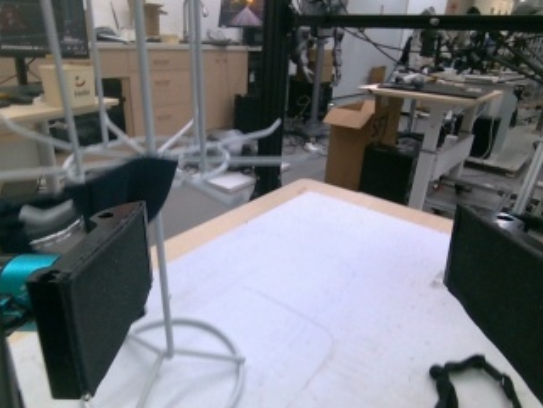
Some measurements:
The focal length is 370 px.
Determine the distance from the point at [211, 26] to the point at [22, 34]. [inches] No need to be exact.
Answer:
Roughly 84in.
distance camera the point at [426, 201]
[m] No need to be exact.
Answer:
Roughly 2.27m.
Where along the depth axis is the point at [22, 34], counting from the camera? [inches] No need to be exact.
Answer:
Somewhere near 59in.
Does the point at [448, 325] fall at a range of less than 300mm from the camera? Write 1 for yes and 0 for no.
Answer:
0
